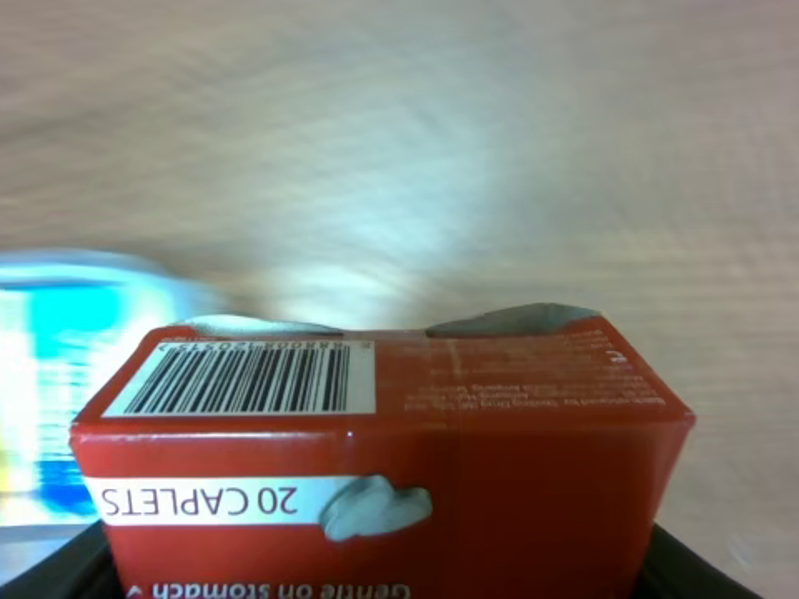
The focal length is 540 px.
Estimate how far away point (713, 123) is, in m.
0.260
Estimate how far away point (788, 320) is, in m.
0.259
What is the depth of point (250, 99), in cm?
27.9
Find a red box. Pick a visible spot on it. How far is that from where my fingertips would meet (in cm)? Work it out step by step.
Where the fingertips would meet: pixel (371, 495), depth ~ 9.5 cm
Red box: pixel (401, 465), depth ~ 5.4 cm
Ahead = object depth - fingertip depth = 5.4 - 9.5 = -4.1 cm
Right of the fingertips ~ 0.3 cm
Down from the fingertips ~ -1.8 cm
Straight-line distance = sqrt(ahead**2 + right**2 + down**2) = sqrt((-4.1)**2 + 0.3**2 + (-1.8)**2) = 4.5 cm
